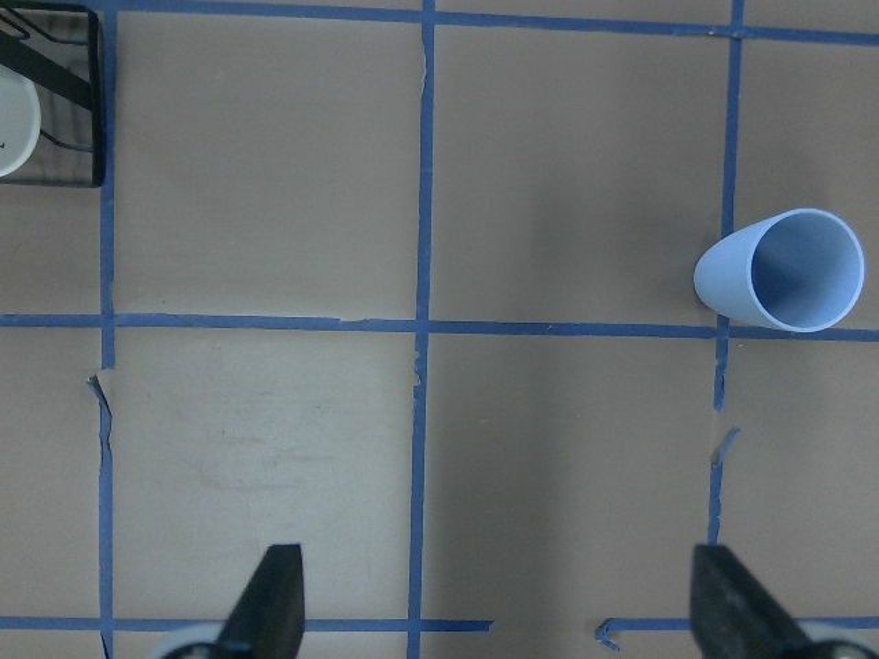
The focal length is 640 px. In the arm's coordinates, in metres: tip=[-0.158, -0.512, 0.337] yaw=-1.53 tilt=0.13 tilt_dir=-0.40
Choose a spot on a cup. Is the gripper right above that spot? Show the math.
Cup: at (786, 273)
Going straight down, the gripper lands at: (438, 407)
Gap right in the image ≈ 0.260 m
Gap up in the image ≈ 0.098 m
Image right, in the arm's axes = (cos(yaw), sin(yaw)) = (cos(-1.53), sin(-1.53)) = (0.041, -0.999)
Image up, in the arm's axes = (-sin(yaw), cos(yaw)) = (0.999, 0.041)
Move = gap right × image right + gap up × image up = 0.260 × (0.041, -0.999) + 0.098 × (0.999, 0.041) = (0.109, -0.256) m
Goal = tip + move = (-0.158, -0.512) + (0.109, -0.256) = (-0.049, -0.768) m
Length of the move = √(0.109² + (-0.256)²) = 0.278 m
Lined up (within 0.02 m)? 0.278 ≥ 0.02, so no
